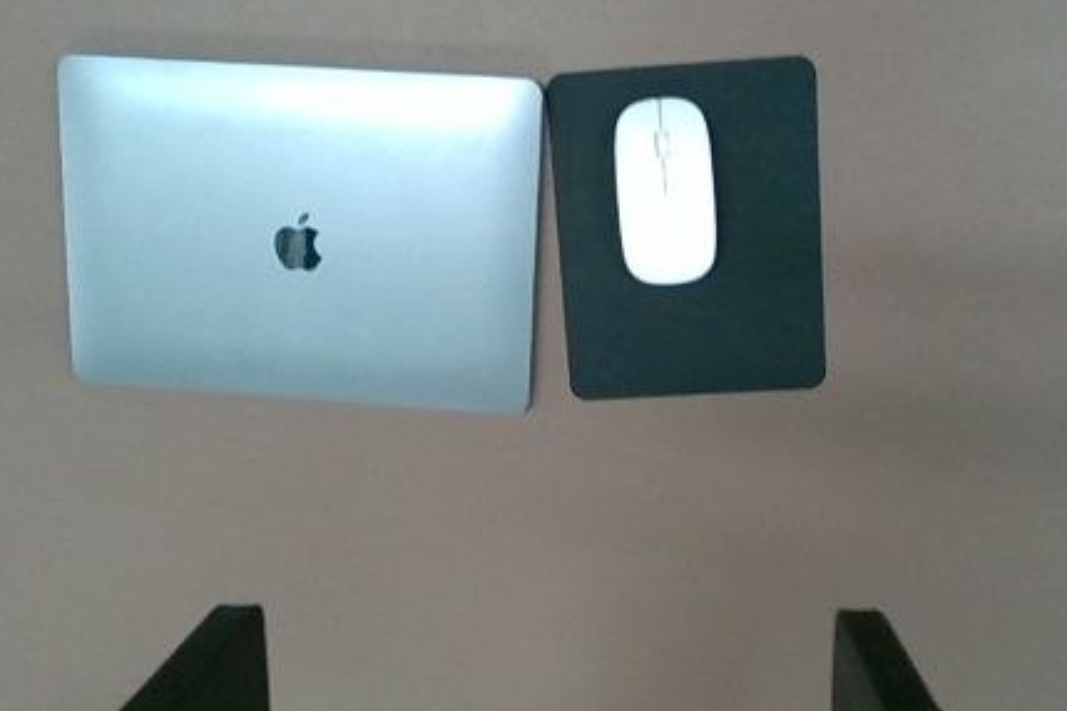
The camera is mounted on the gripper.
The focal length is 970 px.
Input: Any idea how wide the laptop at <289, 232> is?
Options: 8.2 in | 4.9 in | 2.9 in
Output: 8.2 in
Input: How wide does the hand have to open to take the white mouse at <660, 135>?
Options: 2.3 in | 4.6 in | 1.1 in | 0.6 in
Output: 2.3 in
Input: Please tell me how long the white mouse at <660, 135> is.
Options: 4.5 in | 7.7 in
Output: 4.5 in
